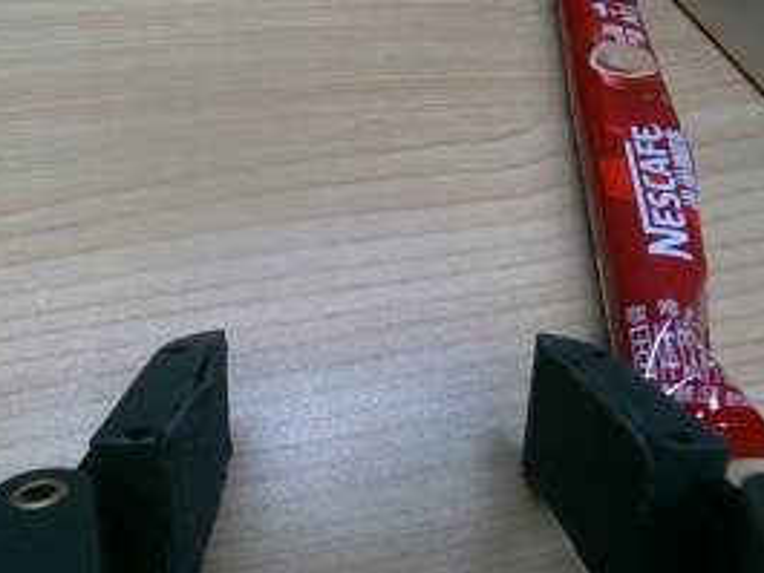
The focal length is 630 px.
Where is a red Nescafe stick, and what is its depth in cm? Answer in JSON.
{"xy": [641, 182], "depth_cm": 12.3}
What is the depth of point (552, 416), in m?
0.083
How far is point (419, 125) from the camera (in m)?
0.152
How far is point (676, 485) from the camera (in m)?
0.063
